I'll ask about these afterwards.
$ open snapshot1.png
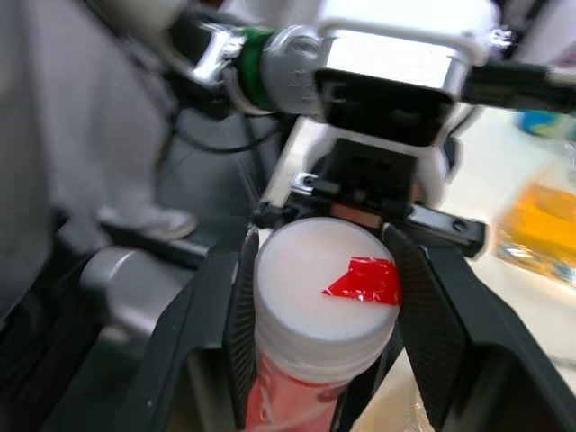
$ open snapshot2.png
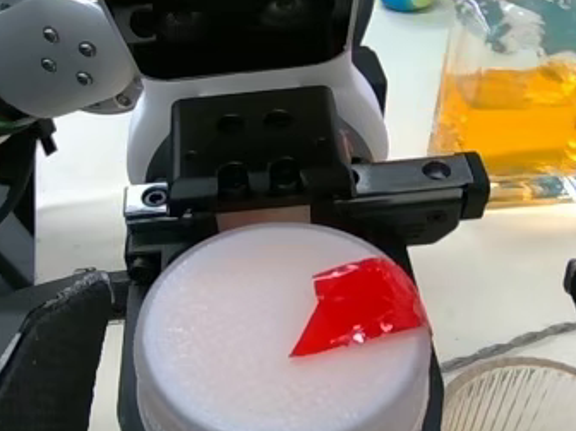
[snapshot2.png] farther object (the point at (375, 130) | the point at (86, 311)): The point at (375, 130)
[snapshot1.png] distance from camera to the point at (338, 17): 9.8 cm
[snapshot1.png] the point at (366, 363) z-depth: 9.1 cm
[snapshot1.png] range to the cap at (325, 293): 8.3 cm
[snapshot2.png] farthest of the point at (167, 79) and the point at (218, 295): The point at (167, 79)
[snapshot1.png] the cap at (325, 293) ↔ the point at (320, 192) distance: 5.6 cm
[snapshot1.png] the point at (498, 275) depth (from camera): 33.8 cm
